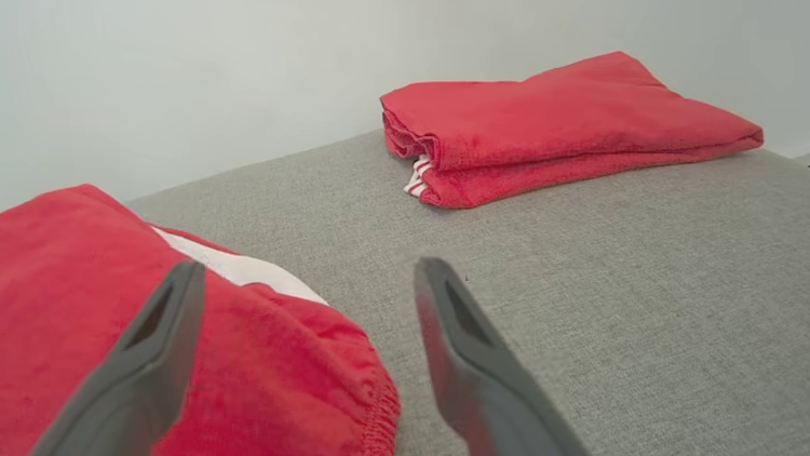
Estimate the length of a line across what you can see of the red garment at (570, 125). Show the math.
Actual span ≈ 20.6 cm
Opposite edges: (394, 153), (706, 104)
Span in pixels = sqrt((706 - 394)^2 + (153 - 104)^2) = 316 px
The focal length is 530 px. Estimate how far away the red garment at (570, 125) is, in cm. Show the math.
Distance from the camera = focal length * actual span / span in pixels = 530 * 20.6 / 316 = 34.6 cm
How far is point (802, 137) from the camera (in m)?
0.729
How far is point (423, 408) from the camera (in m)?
0.204
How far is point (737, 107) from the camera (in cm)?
68.9
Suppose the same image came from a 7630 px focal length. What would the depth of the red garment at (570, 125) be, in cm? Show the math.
Distance from the camera = focal length * actual span / span in pixels = 7630 * 20.6 / 316 = 497.4 cm
